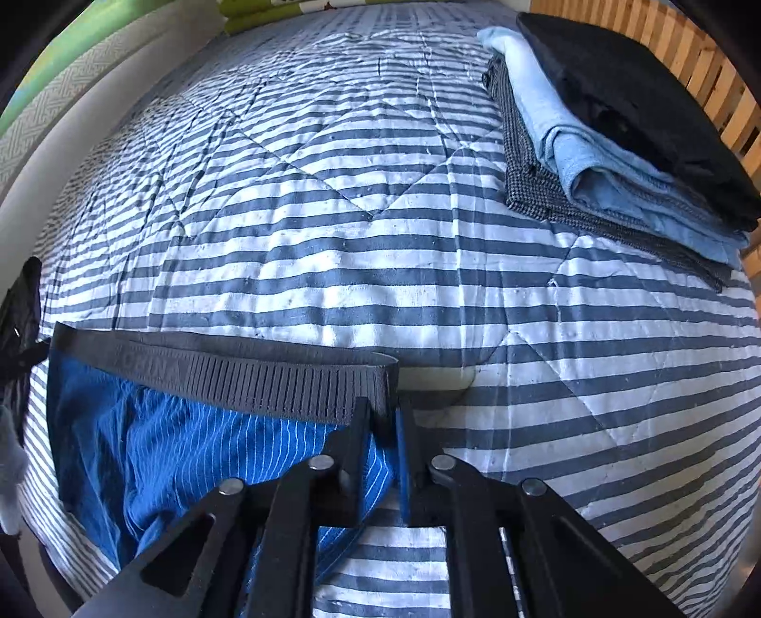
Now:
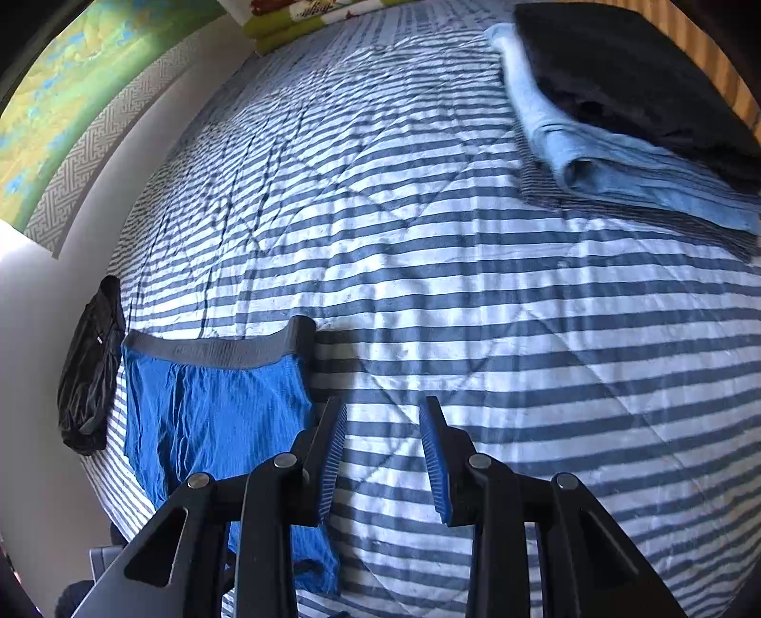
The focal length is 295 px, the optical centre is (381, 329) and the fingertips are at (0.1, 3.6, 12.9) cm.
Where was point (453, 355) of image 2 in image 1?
[424, 384]
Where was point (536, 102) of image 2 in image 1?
[550, 101]
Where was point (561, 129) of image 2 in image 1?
[577, 133]
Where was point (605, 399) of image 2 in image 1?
[595, 432]
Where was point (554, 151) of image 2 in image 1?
[567, 155]
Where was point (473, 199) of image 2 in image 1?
[452, 197]
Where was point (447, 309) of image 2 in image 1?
[418, 326]
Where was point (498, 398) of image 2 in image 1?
[480, 436]
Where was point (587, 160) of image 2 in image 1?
[600, 171]
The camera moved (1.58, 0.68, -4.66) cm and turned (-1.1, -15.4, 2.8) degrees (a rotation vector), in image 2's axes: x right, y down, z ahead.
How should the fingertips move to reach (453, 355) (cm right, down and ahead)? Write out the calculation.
Same point in image 1: (424, 384)
Lens distortion: small
Corrected for the turn = (424, 384) rotated by (1.1, 15.4, -2.8) degrees = (513, 378)
Parallax in x = 513 - 453 = 60 px
Pixels from centre = 513 - 381 = 132 px
Depth = (focal length * move right - pixels from centre * move ahead) / parallax = (295 * 1.58 - 132 * (-4.66)) / 60 = (466.1 - (-615.12)) / 60 = 1081.22 / 60 = 18.0 cm
Right of the camera = (x - centre x) * depth / focal length = (453 - 381) * 18.0 / 295 = 4.4 cm
Down from the camera = (y - centre y) * depth / focal length = (355 - 329) * 18.0 / 295 = 1.6 cm
From the fingertips = (right, down, depth) - fingertips = (4.4, 1.6, 18.0) - (0.1, 3.6, 12.9) = (4.3, -2.0, 5.1) cm
Is that point where the fingertips would close? no
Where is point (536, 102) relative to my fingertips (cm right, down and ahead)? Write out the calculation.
Same point in image 1: (550, 101)
Lens distortion: too large to triangulate
Depth ≈ 12.5 cm
Right of the camera ≈ 9.9 cm
Down from the camera ≈ -14.5 cm
From the fingertips = (right, down, depth) - fingertips = (9.9, -14.5, 12.5) - (0.1, 3.6, 12.9) = (9.8, -18.1, -0.4) cm
Is that point where the fingertips would close? no
